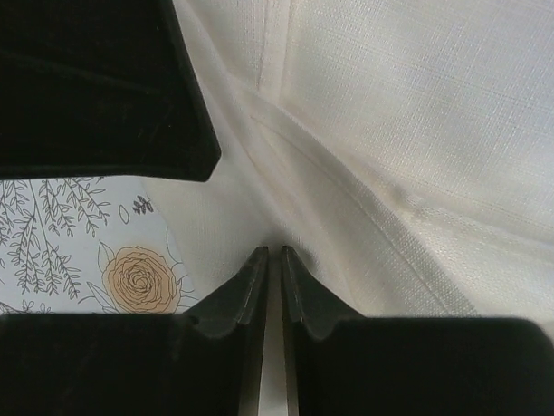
[request] Who's farther from the camera here, pixel x=213, y=144 or the napkin at pixel x=422, y=124?
[reply] The napkin at pixel x=422, y=124.
[request] Depth to pixel x=382, y=295, please. (in cm)
[reply] Approximately 15 cm.
[request] From pixel x=213, y=144, how far is pixel x=7, y=130 (cm)?
[reply] Approximately 5 cm.
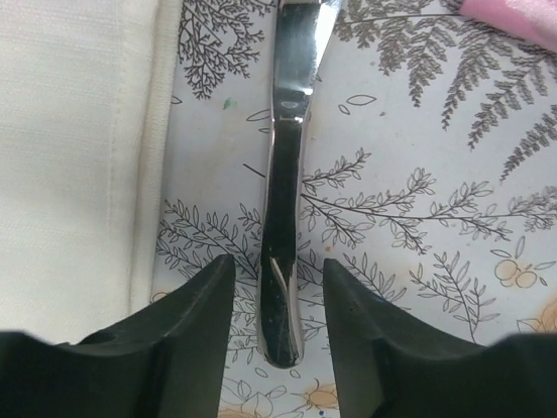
[request] Who's farther from the camera here, the napkin at pixel x=57, y=145 or pixel x=355, y=304?
[reply] The napkin at pixel x=57, y=145.
[request] Depth to the knife at pixel x=287, y=176, please. (in cm)
[reply] Approximately 14 cm.
[request] From pixel x=45, y=168, how far is the napkin at pixel x=57, y=145 (cm)?
[reply] Approximately 1 cm.
